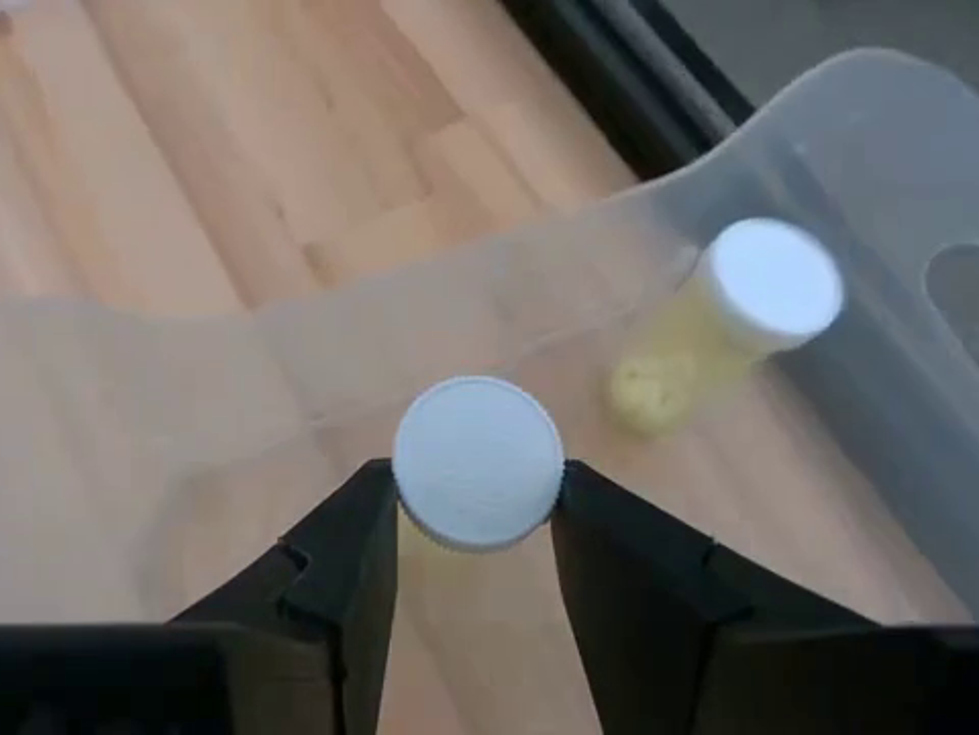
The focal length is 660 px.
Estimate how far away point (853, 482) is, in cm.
18.3
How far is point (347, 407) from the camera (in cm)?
17.7
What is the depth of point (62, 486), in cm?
16.1
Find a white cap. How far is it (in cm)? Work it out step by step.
Pixel: (476, 446)
Edge pixels: (478, 378), (478, 550)
Span in the image = 550 - 378 = 172 px
Actual span ≈ 2.7 cm
Depth = focal length * actual span / span in the image = 660 * 2.7 / 172 = 10.4 cm
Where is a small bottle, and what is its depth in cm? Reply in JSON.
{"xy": [757, 299], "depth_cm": 12.5}
